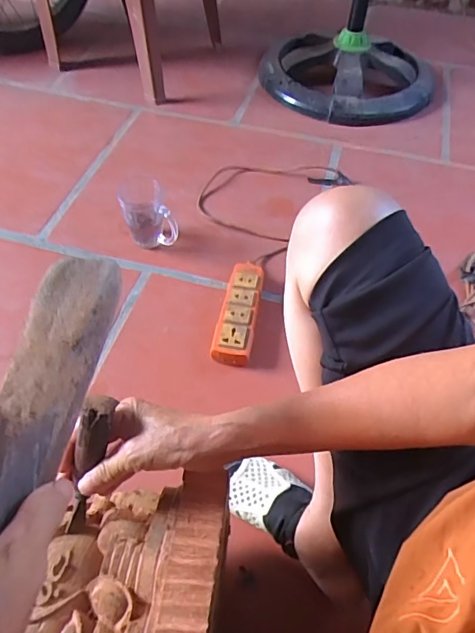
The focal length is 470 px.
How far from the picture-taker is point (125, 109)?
1212 millimetres

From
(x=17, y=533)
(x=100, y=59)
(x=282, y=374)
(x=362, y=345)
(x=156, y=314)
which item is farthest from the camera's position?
(x=100, y=59)

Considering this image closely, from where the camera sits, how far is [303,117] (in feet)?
4.011

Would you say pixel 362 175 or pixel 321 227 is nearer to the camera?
pixel 321 227

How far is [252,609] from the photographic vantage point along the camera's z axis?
0.551 metres

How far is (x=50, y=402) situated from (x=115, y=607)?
8.39 inches

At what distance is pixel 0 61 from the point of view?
1.345 meters

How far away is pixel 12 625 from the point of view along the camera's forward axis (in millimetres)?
181

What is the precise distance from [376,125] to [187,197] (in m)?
0.532

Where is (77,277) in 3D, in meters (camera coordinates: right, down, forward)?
(-0.112, -0.028, 0.333)

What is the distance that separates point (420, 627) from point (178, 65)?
4.829 feet

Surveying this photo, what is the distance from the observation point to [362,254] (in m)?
0.405

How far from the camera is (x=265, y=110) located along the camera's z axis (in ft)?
4.039

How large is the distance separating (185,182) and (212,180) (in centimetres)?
6.2

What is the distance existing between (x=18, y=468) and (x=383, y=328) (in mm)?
286

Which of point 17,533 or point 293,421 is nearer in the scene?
point 17,533

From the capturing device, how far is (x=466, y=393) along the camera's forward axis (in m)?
0.342

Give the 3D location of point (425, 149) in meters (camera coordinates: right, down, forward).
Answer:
(0.462, -0.410, 1.163)

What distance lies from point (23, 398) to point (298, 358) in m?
0.266

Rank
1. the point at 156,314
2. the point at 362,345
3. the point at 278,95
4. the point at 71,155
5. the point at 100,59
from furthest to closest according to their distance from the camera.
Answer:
the point at 100,59
the point at 278,95
the point at 71,155
the point at 156,314
the point at 362,345

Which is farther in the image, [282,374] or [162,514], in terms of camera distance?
[282,374]

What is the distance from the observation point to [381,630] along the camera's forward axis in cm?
30.4

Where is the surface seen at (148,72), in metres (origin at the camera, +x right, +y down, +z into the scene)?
(-0.229, -0.625, 1.211)
